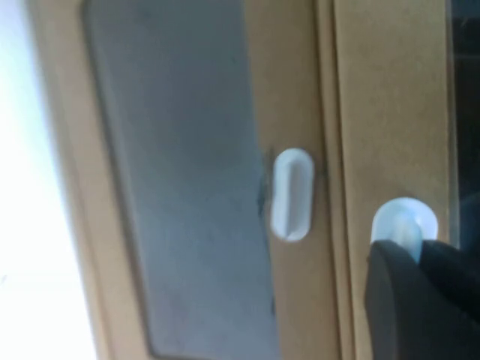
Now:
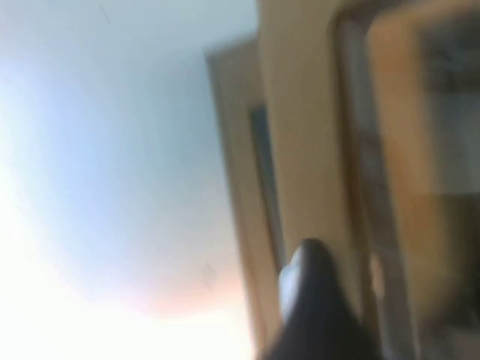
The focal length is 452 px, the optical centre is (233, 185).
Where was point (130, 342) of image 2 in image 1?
out of view
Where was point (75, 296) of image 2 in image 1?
out of view
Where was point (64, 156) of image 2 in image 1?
out of view
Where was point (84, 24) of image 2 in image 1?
out of view
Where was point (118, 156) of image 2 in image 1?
out of view
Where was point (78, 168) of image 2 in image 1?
out of view
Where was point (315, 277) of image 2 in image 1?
on the gripper
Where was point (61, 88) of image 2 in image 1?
out of view
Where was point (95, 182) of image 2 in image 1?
out of view
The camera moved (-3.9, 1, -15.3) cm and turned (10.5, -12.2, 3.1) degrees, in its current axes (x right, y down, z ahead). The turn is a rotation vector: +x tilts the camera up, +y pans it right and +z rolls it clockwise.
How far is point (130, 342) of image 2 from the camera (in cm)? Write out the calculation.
In image 1: out of view, so can't triangulate
Estimated depth ~ 29.2 cm
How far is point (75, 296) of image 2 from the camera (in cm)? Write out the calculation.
In image 1: out of view, so can't triangulate
Estimated depth ~ 26.7 cm
